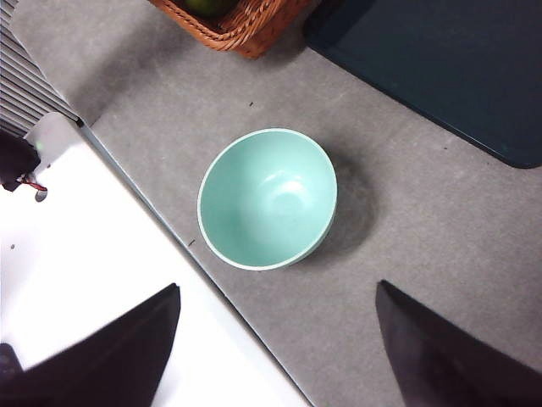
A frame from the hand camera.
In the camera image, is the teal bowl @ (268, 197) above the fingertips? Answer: yes
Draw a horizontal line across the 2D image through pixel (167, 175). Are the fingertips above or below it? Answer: below
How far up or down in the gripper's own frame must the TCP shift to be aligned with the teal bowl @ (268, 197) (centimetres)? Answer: down: 5.3
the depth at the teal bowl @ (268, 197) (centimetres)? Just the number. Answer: 36.0
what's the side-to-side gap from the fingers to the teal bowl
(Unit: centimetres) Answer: left: 1.0
